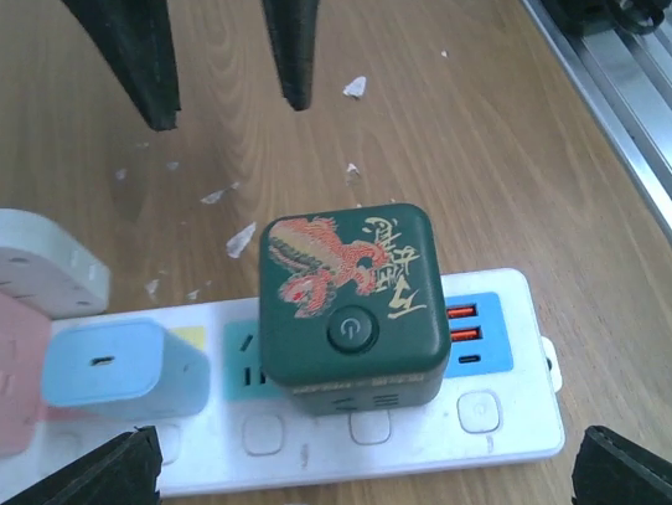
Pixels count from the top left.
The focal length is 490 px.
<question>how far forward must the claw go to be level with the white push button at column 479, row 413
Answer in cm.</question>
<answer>The white push button at column 479, row 413: 7 cm.</answer>
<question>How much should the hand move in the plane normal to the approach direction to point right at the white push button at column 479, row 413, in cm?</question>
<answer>You'd move 4 cm to the right and 5 cm down.</answer>
